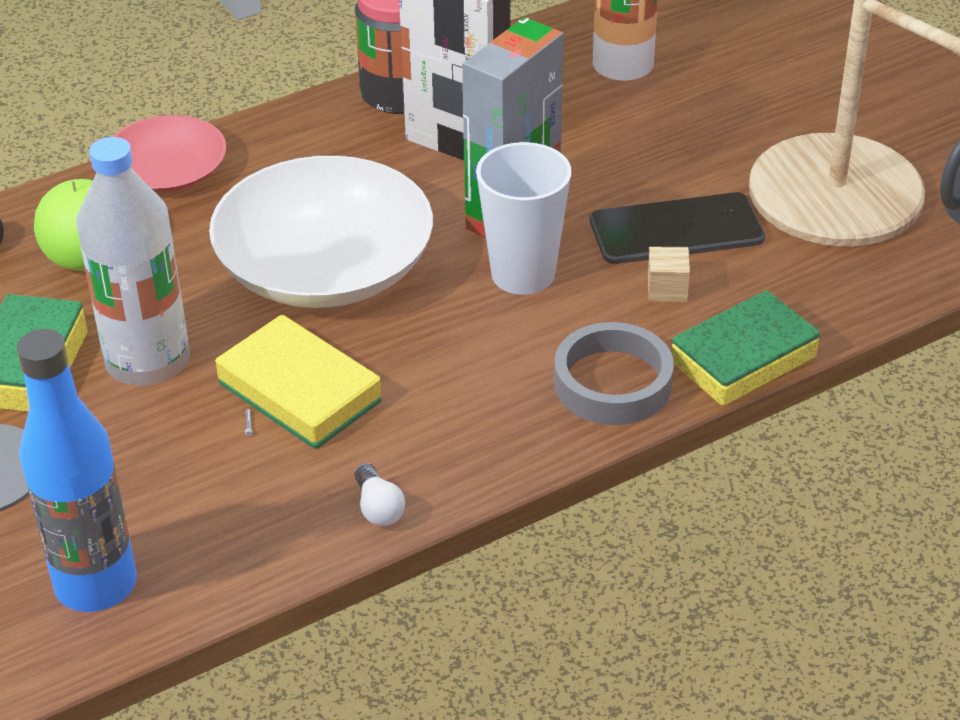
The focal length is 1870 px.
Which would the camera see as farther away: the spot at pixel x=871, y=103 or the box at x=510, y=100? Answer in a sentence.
The spot at pixel x=871, y=103 is deeper.
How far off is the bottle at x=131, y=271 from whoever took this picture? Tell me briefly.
1.42 m or so.
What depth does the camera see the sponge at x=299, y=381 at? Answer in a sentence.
That's 1.47 m.
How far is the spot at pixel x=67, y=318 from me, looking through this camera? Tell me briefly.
Depth: 1.51 m.
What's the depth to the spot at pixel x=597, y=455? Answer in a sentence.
I'd estimate 1.44 m.
